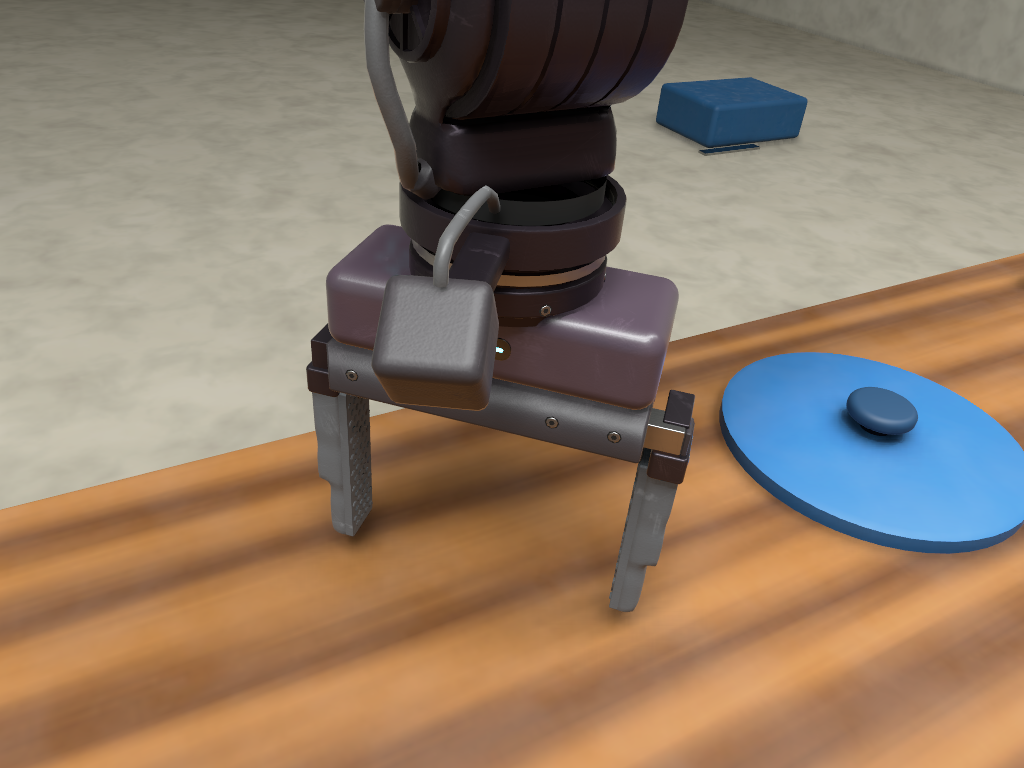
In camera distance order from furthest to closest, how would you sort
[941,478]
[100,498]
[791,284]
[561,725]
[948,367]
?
[791,284]
[948,367]
[941,478]
[100,498]
[561,725]

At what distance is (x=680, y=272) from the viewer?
2.60m

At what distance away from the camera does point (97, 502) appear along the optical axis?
1.182ft

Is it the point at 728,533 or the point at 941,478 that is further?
the point at 941,478

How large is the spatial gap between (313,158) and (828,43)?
4.69m

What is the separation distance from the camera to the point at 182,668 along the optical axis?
0.965ft

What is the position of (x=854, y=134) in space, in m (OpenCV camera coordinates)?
(1.770, -1.289, 4.089)

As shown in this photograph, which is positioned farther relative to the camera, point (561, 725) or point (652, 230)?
point (652, 230)

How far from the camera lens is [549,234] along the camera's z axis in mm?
217

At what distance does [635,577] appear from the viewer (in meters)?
0.30

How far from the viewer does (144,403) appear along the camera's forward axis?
1819 millimetres

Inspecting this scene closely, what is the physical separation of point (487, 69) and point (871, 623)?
0.28 meters

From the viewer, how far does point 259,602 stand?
32.1 centimetres

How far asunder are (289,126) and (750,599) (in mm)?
3577

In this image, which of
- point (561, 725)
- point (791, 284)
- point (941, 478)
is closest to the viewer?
point (561, 725)

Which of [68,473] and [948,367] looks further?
[68,473]

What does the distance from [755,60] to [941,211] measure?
2.62m

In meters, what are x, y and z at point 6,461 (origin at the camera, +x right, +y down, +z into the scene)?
(-1.040, 0.159, 1.628)

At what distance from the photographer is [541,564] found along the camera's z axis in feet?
1.15

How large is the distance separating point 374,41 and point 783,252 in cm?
280.6

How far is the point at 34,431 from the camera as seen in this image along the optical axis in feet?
5.61

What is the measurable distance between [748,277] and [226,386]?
5.455 feet

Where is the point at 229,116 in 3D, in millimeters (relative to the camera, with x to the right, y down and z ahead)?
(-1274, -1206, 3568)
